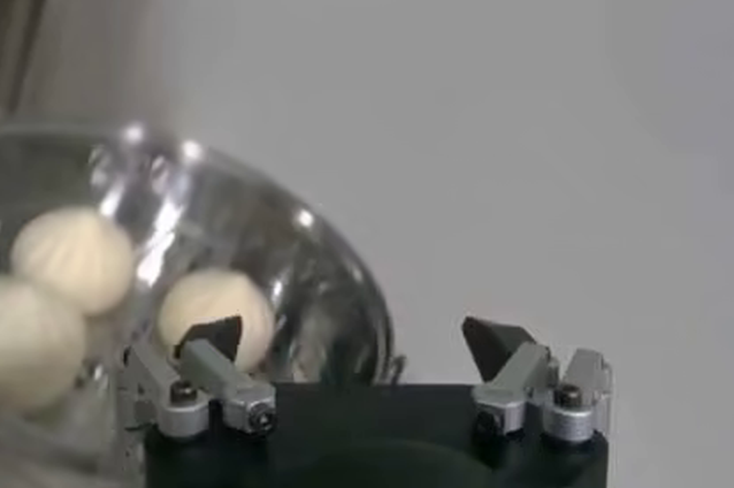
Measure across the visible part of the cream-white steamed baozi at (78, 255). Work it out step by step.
Actual span ≈ 7.3 cm
Endpoints: (27, 225), (130, 285)
Apparent span = √((130 − 27)² + (285 − 225)²) = 119 px
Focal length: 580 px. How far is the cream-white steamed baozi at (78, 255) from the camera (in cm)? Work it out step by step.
Distance = focal length × actual span ÷ apparent span = 580 × 7.3 ÷ 119 = 35.6 cm
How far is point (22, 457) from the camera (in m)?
0.21
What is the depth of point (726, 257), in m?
0.38
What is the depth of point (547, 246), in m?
0.48
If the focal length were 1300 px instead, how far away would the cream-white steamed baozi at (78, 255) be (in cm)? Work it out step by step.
Distance = focal length × actual span ÷ apparent span = 1300 × 7.3 ÷ 119 = 79.7 cm
